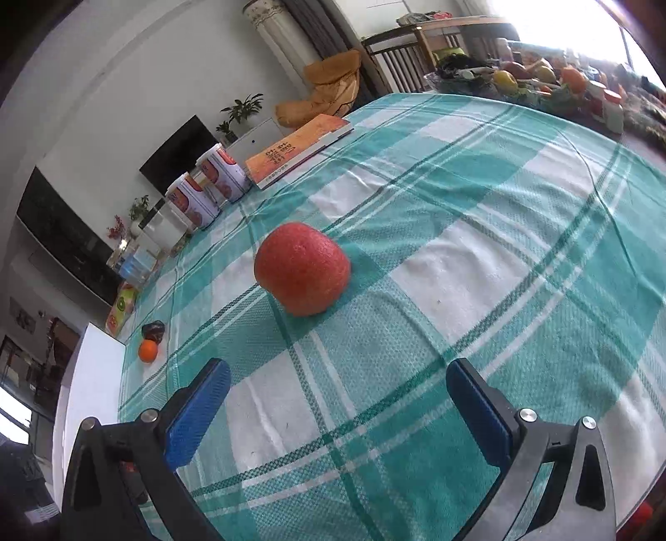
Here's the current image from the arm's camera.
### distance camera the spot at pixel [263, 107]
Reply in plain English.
The estimated depth of the spot at pixel [263, 107] from the camera is 219 centimeters.

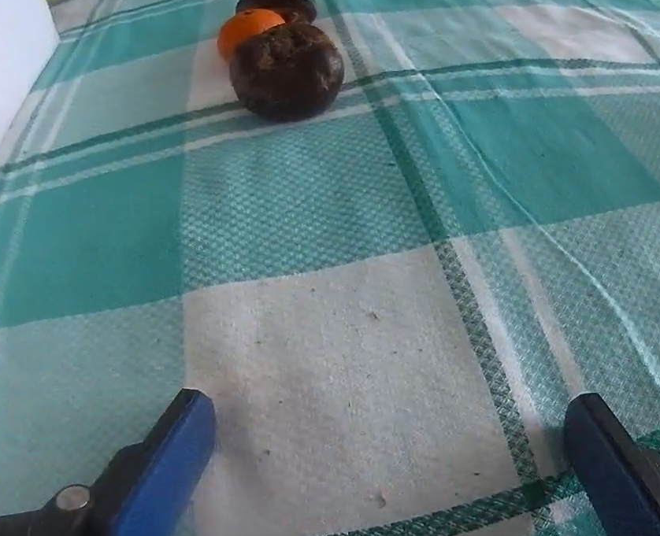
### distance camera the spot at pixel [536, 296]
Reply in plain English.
The estimated depth of the spot at pixel [536, 296] from the camera is 13 centimeters.

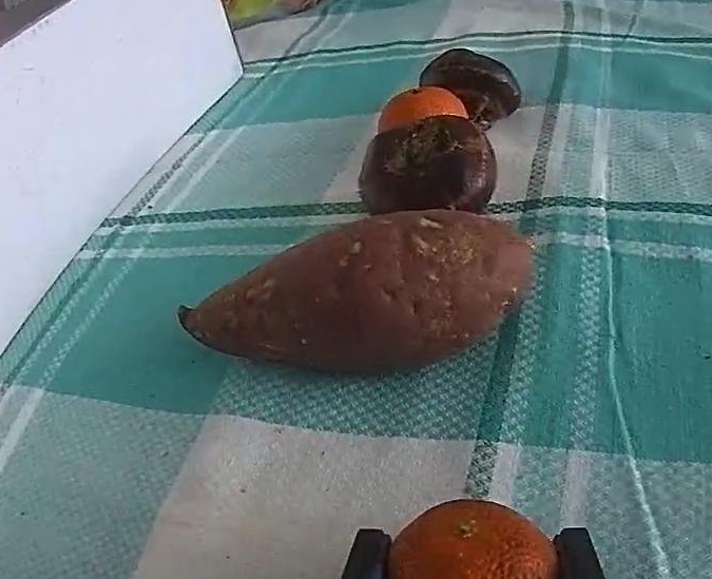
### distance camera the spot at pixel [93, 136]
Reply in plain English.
The estimated depth of the spot at pixel [93, 136] from the camera is 28 centimeters.

